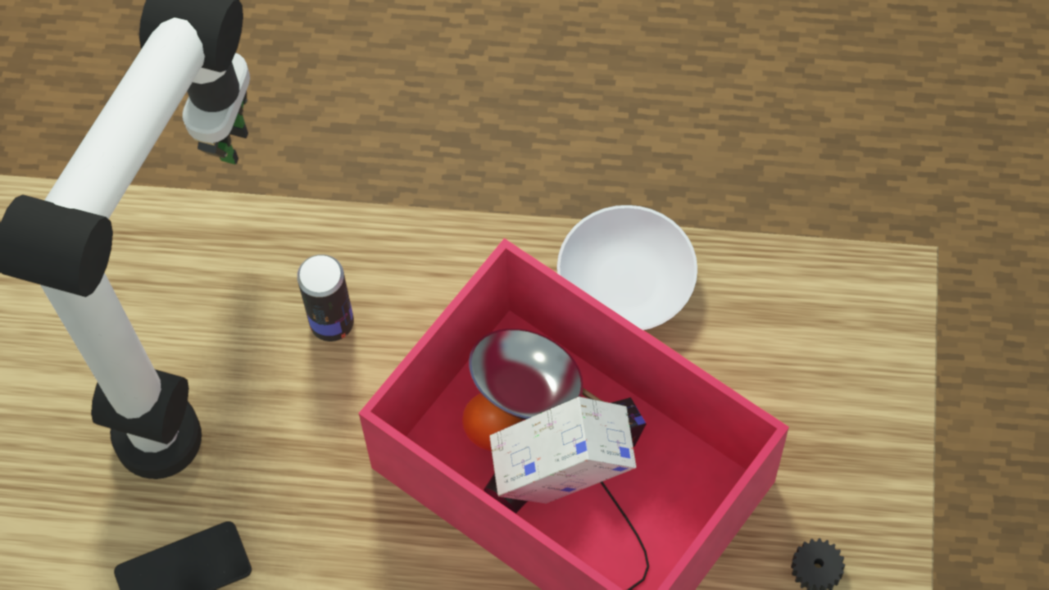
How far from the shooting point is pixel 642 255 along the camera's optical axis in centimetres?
256.2

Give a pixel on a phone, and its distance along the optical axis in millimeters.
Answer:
(189,563), 2406 millimeters

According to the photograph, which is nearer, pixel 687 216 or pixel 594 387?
pixel 594 387

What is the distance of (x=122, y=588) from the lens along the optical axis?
239.5cm

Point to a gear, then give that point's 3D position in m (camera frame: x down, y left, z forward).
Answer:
(819, 557), at (0.291, -0.327, 2.382)

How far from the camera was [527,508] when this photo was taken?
7.978 feet

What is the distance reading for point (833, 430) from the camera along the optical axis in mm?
2468

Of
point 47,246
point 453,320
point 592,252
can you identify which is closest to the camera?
point 47,246

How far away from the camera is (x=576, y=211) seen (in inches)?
137.34

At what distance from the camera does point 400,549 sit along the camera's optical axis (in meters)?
2.417

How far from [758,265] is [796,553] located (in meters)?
0.366

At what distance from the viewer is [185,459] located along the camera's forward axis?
8.012ft

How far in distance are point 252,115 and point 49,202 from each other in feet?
5.258

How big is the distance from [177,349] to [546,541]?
1.809 ft

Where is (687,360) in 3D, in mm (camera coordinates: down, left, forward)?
(71, -176, 2323)

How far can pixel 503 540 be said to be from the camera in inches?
91.83

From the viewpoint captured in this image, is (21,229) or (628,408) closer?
(21,229)

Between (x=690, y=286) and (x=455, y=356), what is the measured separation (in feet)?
0.948

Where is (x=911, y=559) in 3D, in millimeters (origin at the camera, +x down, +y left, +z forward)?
(295, -433, 2401)
